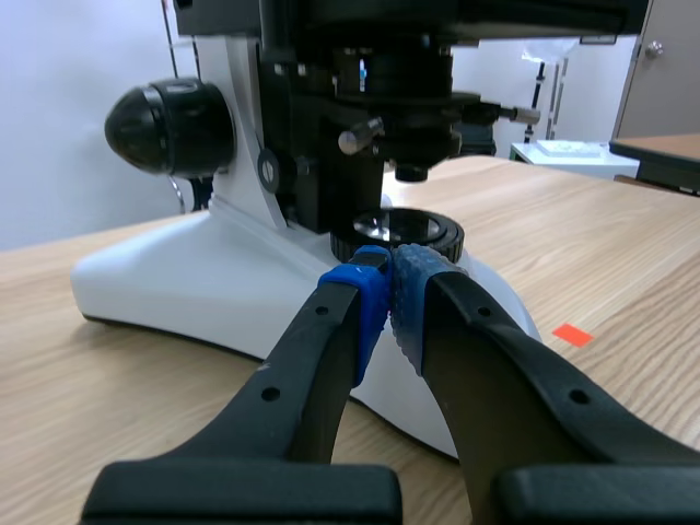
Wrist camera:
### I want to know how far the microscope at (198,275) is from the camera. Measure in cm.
about 23.9cm

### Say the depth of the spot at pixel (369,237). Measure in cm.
about 19.4cm

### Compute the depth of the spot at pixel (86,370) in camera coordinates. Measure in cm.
about 24.3cm

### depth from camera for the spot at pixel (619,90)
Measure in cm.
about 287.1cm

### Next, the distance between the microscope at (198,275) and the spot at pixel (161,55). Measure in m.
about 1.317m

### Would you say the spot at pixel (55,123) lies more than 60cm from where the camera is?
yes

